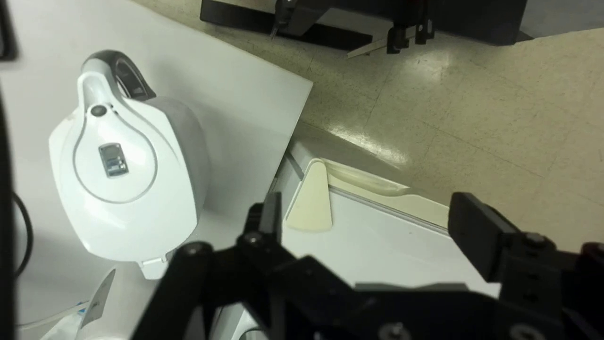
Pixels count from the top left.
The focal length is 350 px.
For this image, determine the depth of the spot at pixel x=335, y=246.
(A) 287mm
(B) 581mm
(B) 581mm
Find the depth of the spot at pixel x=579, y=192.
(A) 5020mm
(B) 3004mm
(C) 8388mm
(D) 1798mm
(D) 1798mm
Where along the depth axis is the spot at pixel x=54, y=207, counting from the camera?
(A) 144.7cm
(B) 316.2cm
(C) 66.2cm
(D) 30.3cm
(C) 66.2cm
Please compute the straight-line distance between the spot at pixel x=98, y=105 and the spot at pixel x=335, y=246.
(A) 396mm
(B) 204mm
(A) 396mm
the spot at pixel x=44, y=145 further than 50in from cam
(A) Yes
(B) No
(B) No
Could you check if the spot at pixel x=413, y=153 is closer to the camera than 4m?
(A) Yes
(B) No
(A) Yes
